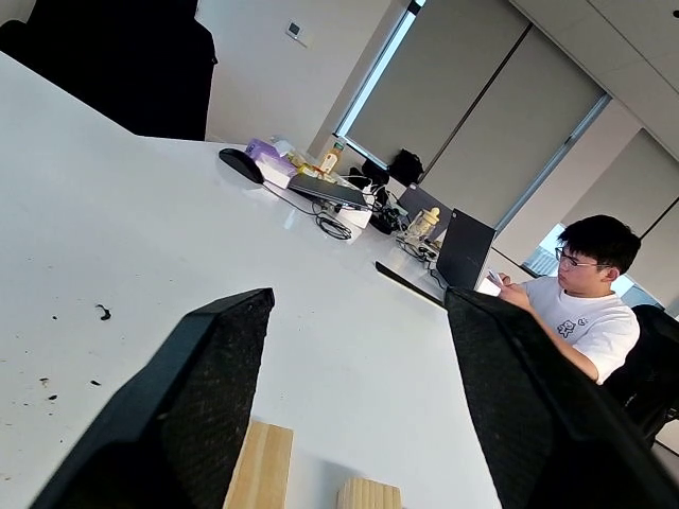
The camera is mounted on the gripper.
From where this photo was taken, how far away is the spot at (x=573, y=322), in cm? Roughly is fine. 109 cm.
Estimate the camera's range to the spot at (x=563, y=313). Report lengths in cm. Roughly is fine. 113 cm.
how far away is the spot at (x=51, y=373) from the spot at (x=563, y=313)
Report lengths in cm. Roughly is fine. 132 cm.
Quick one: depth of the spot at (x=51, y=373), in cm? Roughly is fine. 16 cm.
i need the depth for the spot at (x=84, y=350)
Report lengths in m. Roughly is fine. 0.17 m.
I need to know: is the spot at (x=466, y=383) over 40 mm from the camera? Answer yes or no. Yes.
